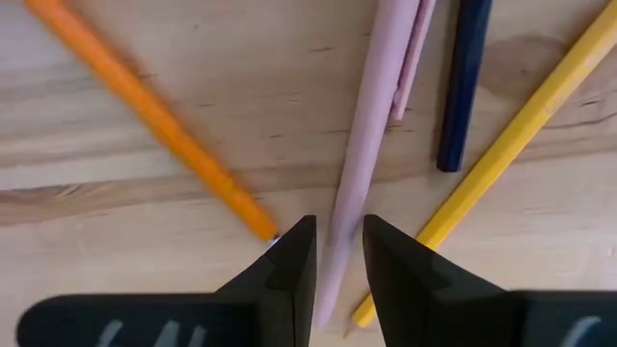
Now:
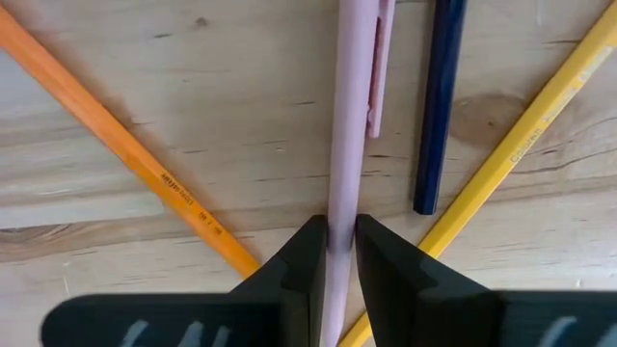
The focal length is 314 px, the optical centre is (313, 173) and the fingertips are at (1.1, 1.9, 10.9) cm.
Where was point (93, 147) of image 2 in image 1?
[103, 102]
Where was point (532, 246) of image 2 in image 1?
[563, 210]
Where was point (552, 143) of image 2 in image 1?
[593, 93]
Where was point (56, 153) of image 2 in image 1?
[65, 109]
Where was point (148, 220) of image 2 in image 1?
[160, 180]
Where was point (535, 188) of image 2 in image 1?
[570, 145]
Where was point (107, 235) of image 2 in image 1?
[119, 196]
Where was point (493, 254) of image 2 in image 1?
[519, 219]
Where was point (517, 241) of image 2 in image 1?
[545, 204]
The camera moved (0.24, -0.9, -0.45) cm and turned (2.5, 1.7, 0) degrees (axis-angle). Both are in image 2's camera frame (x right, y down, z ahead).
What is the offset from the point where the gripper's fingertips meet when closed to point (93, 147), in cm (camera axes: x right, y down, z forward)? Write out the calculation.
Same point in image 1: (103, 102)
Lens distortion: small
With the camera's turn undone = (103, 102) rotated by (-2.5, -1.7, 0) degrees = (91, 115)
Shift in y = 115 − 147 = -32 px
Pixels from centre = 115 − 173 = -58 px
Depth = (focal length × move down − pixels from centre × move ahead) ÷ shift = (314 × (-0.9) − (-58) × (-0.45)) ÷ (-32) = (-282.6 − 26.1) ÷ (-32) = -308.7 ÷ (-32) = 9.6 cm
Right of the camera = (x − centre x) × depth ÷ focal length = (93 − 313) × 9.6 ÷ 314 = -6.7 cm
Down from the camera = (y − centre y) × depth ÷ focal length = (147 − 173) × 9.6 ÷ 314 = -0.8 cm
Offset = (right, down, depth) − fingertips = (-6.7, -0.8, 9.6) − (1.1, 1.9, 10.9) = (-7.8, -2.7, -1.3) cm
Between the fingers? no
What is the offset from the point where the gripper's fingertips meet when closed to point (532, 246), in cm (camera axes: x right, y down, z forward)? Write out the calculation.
Same point in image 1: (563, 210)
Lens distortion: small
With the camera's turn undone = (563, 210) rotated by (-2.5, -1.7, 0) degrees = (550, 223)
Shift in y = 223 − 246 = -23 px
Pixels from centre = 223 − 173 = 50 px
Depth = (focal length × move down − pixels from centre × move ahead) ÷ shift = (314 × (-0.9) − 50 × (-0.45)) ÷ (-23) = (-282.6 − (-22.5)) ÷ (-23) = -260.1 ÷ (-23) = 11.3 cm
Right of the camera = (x − centre x) × depth ÷ focal length = (532 − 313) × 11.3 ÷ 314 = 7.9 cm
Down from the camera = (y − centre y) × depth ÷ focal length = (246 − 173) × 11.3 ÷ 314 = 2.6 cm
Offset = (right, down, depth) − fingertips = (7.9, 2.6, 11.3) − (1.1, 1.9, 10.9) = (6.8, 0.7, 0.4) cm
Between the fingers? no
